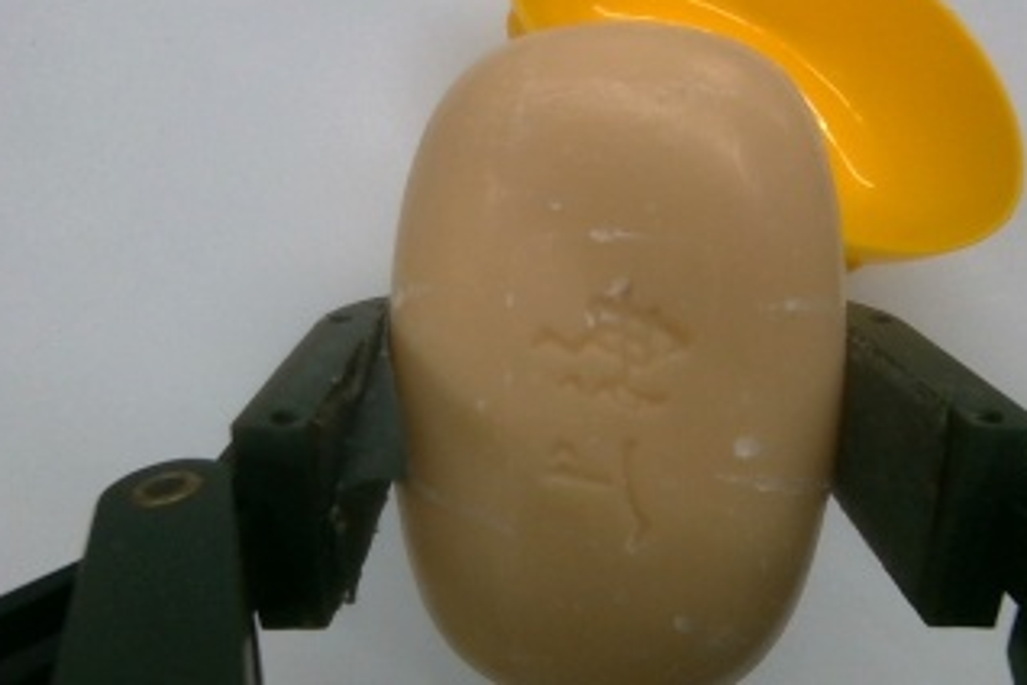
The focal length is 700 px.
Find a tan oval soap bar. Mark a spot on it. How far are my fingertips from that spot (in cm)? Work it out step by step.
Where the fingertips would meet: pixel (593, 337), depth ≈ 11.2 cm
Tan oval soap bar: pixel (618, 292), depth ≈ 7.5 cm
Ahead = object depth - fingertip depth = 7.5 - 11.2 = -3.7 cm
Right of the fingertips ≈ 0.0 cm
Down from the fingertips ≈ -0.7 cm
Distance = √(ahead² + right² + down²) = √((-3.7)² + 0.0² + (-0.7)²) = 3.8 cm
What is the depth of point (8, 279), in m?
0.191
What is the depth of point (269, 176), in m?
0.199
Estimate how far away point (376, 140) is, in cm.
20.3
